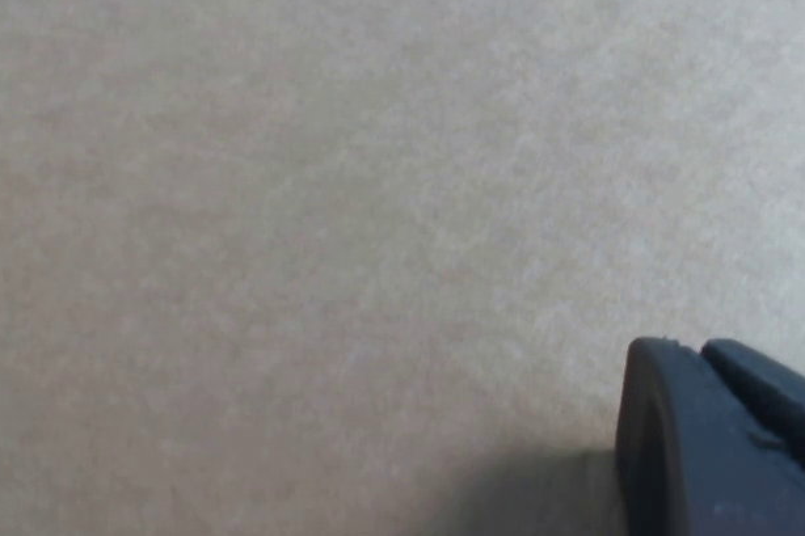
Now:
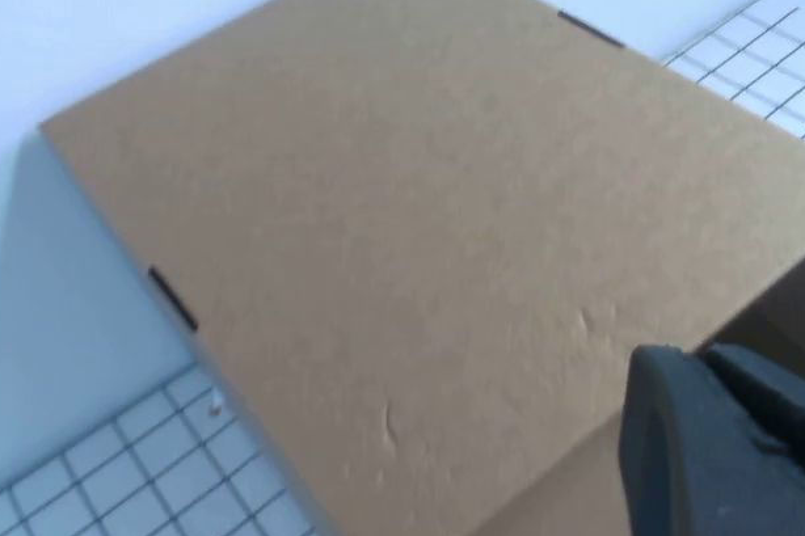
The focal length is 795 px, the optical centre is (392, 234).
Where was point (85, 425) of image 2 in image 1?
out of view
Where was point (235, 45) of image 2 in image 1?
out of view
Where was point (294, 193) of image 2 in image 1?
out of view
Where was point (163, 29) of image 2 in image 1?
out of view
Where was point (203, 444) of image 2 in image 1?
out of view
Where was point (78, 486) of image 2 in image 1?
out of view
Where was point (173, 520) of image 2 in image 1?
out of view
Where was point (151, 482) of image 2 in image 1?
out of view
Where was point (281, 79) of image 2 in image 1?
out of view
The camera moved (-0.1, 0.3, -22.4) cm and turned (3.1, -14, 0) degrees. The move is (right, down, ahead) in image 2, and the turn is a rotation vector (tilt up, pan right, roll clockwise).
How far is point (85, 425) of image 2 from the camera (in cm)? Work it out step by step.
In image 1: out of view, so can't triangulate
Depth by eye ≈ 68.1 cm
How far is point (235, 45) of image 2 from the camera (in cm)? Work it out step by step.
In image 1: out of view, so can't triangulate
Depth by eye ≈ 46.7 cm
